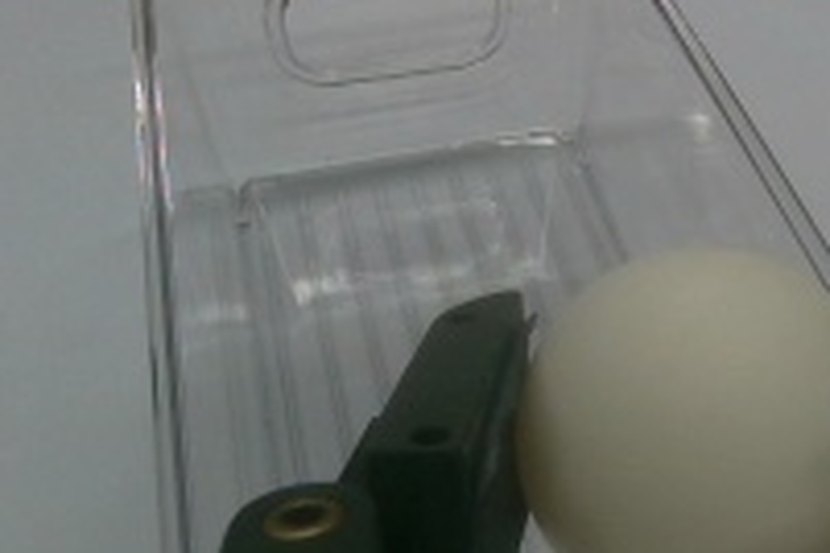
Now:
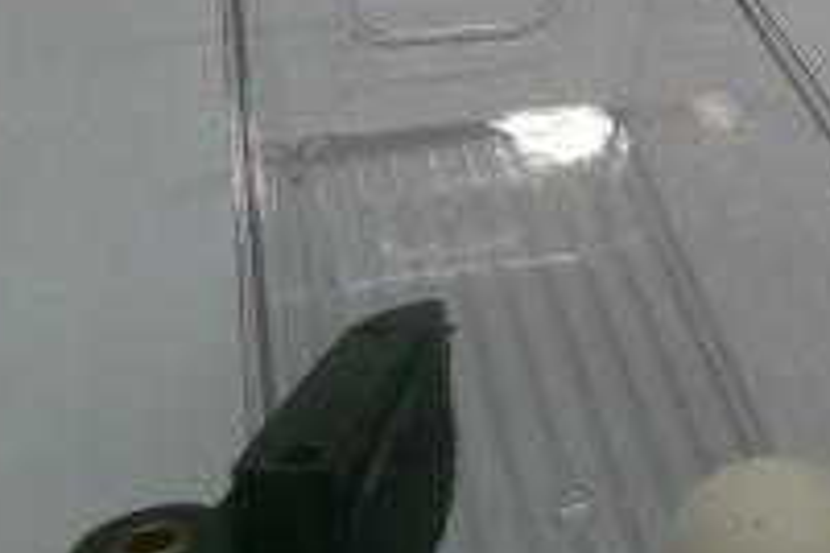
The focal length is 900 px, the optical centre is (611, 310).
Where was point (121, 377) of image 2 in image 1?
[64, 448]
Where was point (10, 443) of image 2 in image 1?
out of view
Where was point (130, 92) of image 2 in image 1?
[64, 134]
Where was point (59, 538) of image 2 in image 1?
out of view
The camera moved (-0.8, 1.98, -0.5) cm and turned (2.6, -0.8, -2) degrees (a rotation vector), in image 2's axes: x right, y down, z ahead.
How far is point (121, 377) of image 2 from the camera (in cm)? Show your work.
Same point in image 1: (64, 448)
Lens distortion: small
Corrected for the turn = (64, 448) rotated by (-2.6, 0.8, 2) degrees = (72, 470)
Shift in y = 470 - 377 = 93 px
Pixels from centre = 470 - 310 = 160 px
Depth = (focal length * move down - pixels from centre * move ahead) / shift = (900 * 1.98 - 160 * (-0.5)) / 93 = (1782 - (-80)) / 93 = 1862 / 93 = 20.0 cm
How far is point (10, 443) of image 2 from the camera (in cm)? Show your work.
Same point in image 1: out of view, so can't triangulate
Depth ~ 18.6 cm
